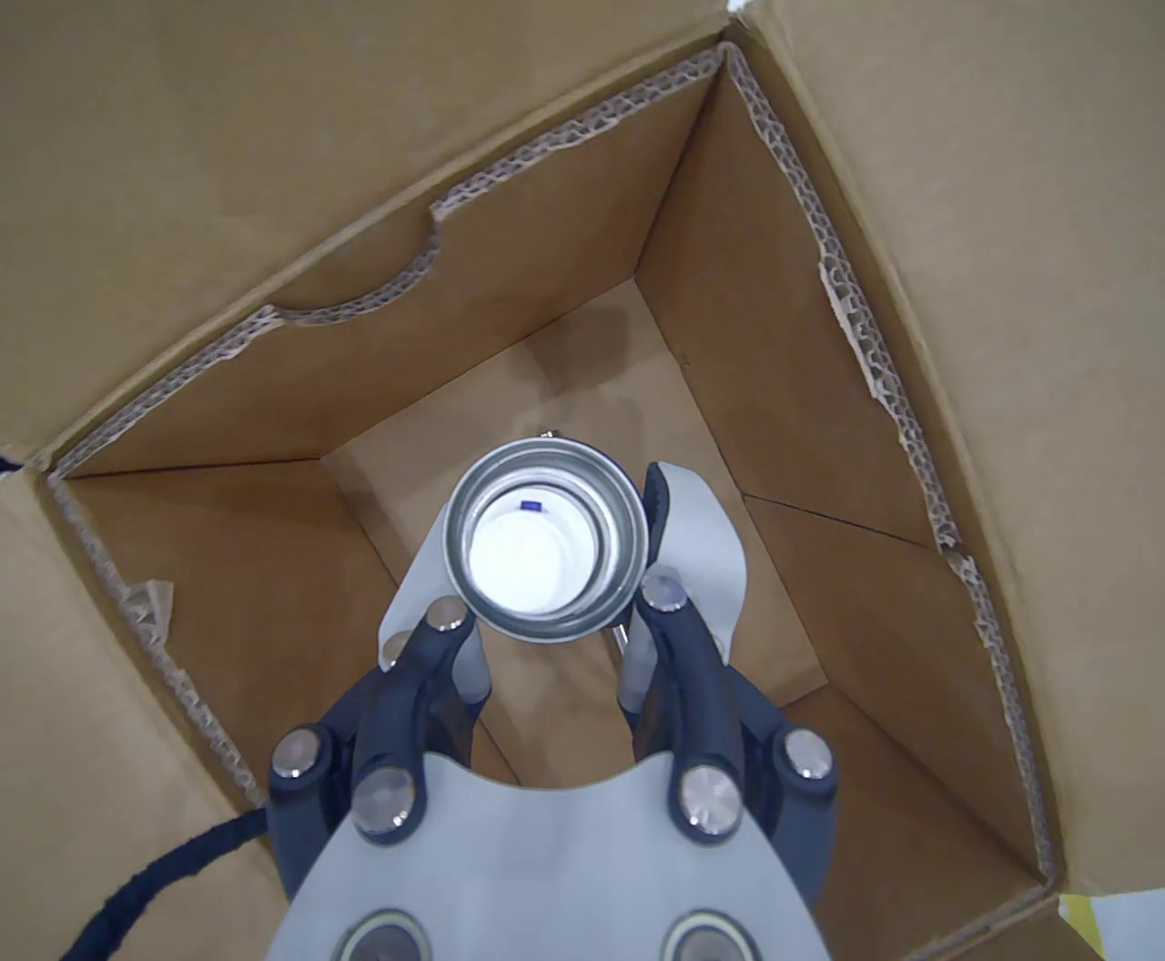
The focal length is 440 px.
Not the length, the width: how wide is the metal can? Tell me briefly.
Something like 1.7 inches.
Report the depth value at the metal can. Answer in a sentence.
I'd estimate 3.7 inches.
